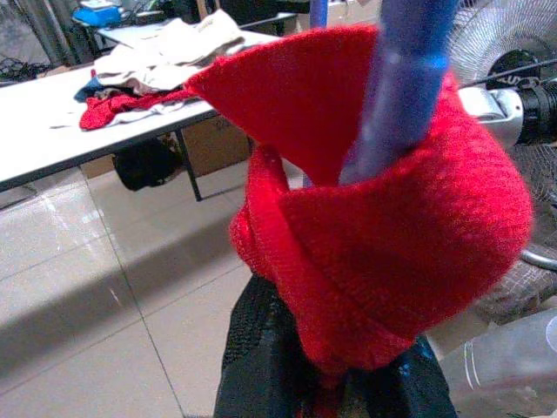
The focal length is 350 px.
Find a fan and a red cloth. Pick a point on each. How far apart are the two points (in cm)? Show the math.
Fan: pixel (498, 37), depth ≈ 60.7 cm
Red cloth: pixel (374, 260), depth ≈ 5.4 cm
Gap in the image plane ≈ 47.4 cm
Depth gap = 60.7 - 5.4 = 55.3 cm
Straight-line distance = sqrt(gap in the image plane^2 + depth gap^2) = sqrt(47.4^2 + 55.3^2) = 72.8 cm
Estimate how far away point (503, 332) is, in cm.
42.1
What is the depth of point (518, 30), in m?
0.58
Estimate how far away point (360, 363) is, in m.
0.06
